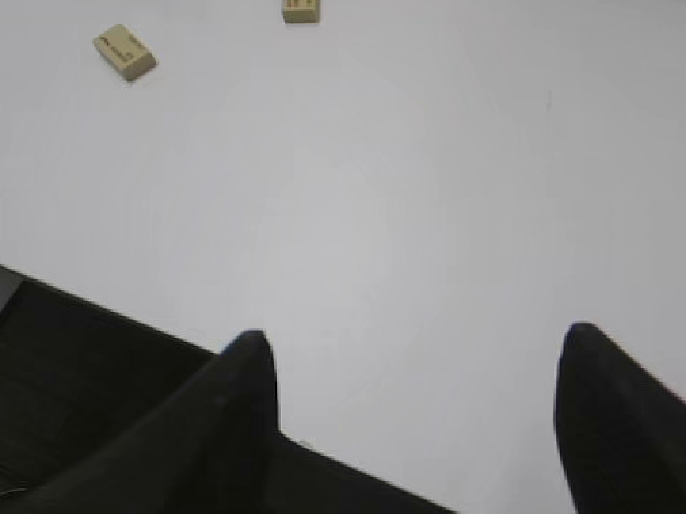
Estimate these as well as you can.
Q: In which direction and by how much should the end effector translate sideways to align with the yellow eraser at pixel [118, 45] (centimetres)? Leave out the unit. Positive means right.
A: -17.4
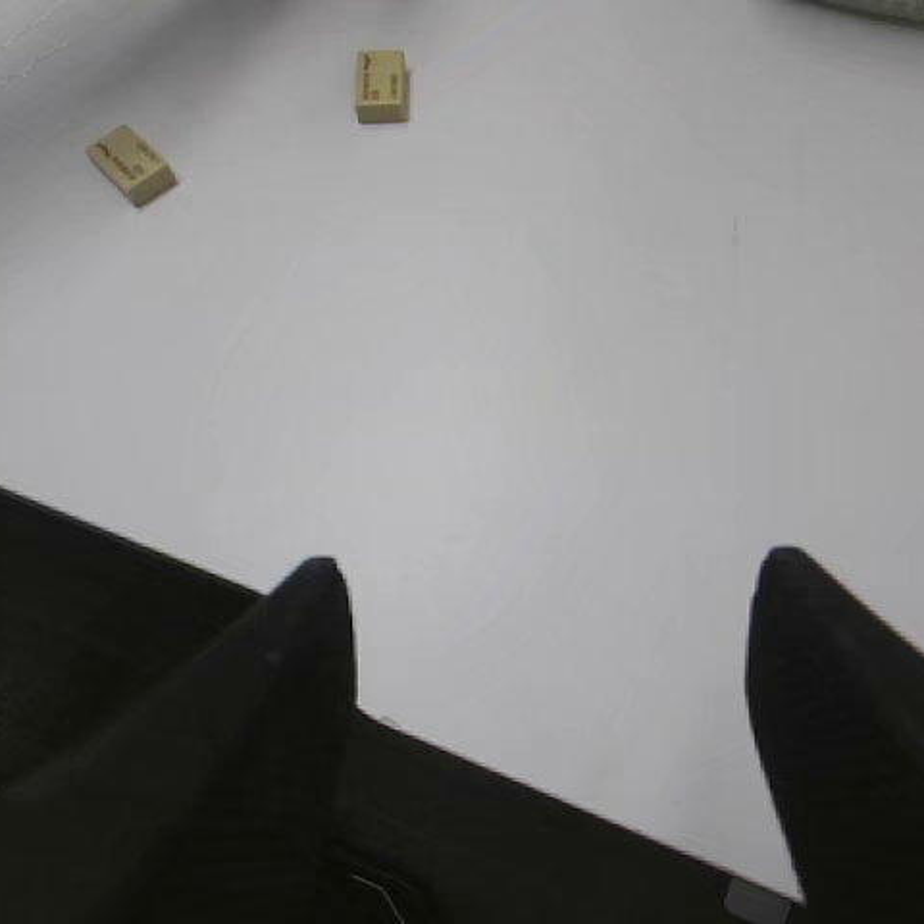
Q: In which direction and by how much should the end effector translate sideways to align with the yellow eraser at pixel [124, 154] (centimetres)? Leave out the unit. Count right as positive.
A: -17.6
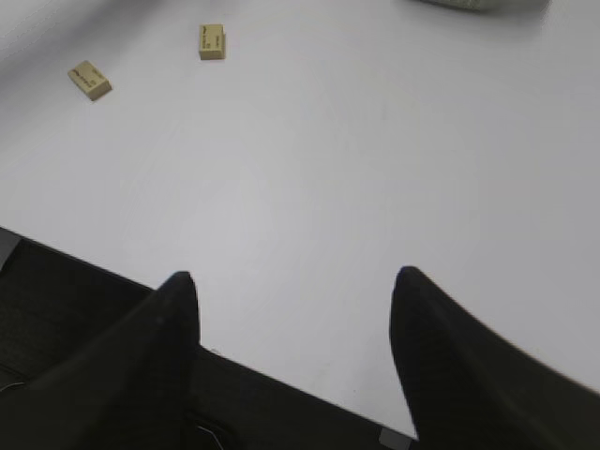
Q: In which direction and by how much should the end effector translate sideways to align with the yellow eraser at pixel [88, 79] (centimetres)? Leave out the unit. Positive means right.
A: -17.3
